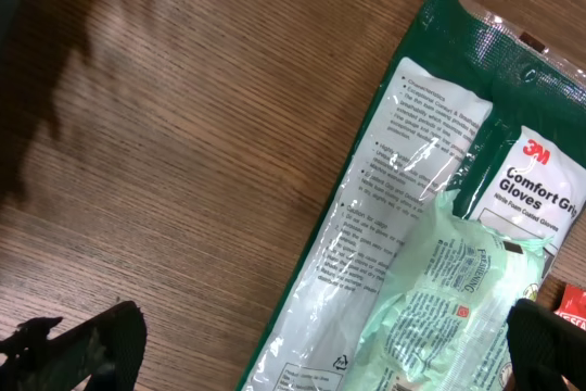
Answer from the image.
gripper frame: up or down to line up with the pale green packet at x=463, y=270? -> Move the gripper down.
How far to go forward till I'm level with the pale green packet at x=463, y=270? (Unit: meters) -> Approximately 0.051 m.
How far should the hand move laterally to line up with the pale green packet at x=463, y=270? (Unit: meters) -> Close to 0.058 m to the right.
